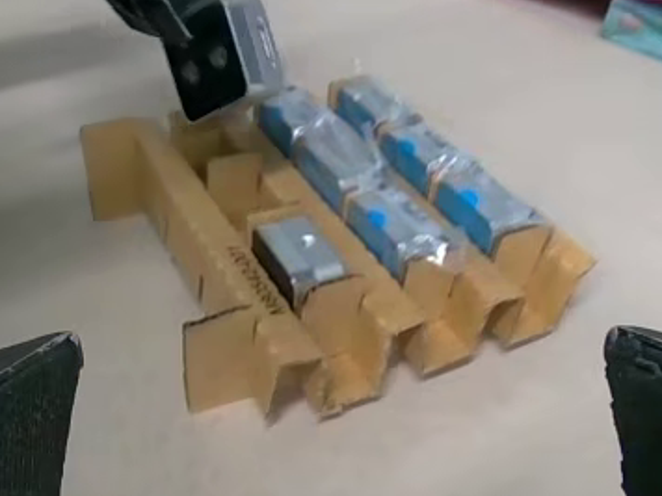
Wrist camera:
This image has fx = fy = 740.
Please estimate how far the point at (439,426) lies from the point at (447,292). Report lengths in centimeters. Number only. -> 5.3
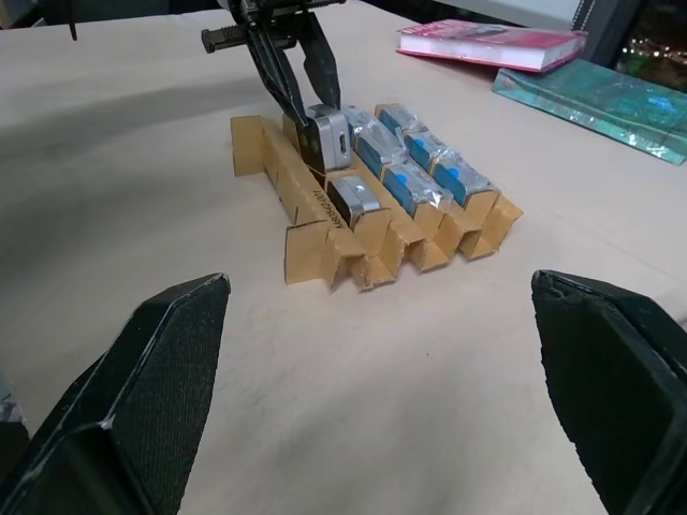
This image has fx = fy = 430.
Please estimate how far the point at (402,394) lies from the point at (298,405). Report lengths in centimeters. Number only. -> 5.5
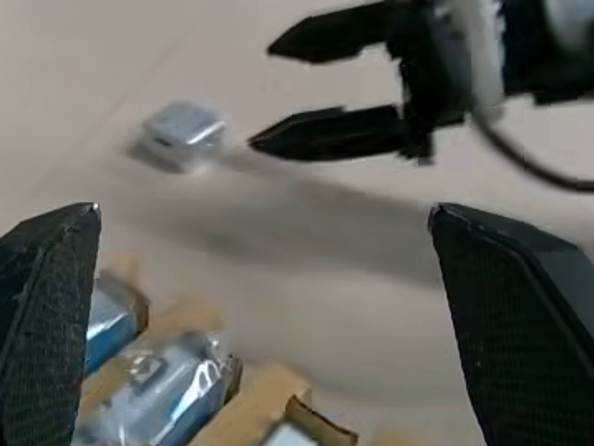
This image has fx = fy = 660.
Please estimate how far the point at (362,30) lies from the point at (229,145). Report lengths in centimeters. Number only. -> 12.3
